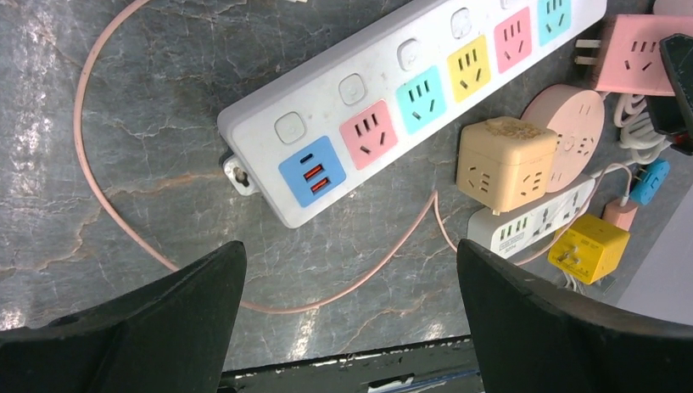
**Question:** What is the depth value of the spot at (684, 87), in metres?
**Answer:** 0.264

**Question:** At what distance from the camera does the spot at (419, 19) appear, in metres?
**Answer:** 0.209

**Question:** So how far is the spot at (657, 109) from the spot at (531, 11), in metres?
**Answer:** 0.198

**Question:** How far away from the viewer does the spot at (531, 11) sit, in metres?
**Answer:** 0.246

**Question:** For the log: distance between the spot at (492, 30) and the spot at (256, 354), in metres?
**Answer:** 0.295

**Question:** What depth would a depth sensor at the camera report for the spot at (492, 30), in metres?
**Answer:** 0.237

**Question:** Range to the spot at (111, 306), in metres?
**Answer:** 0.083

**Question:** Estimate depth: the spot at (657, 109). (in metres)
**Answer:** 0.339

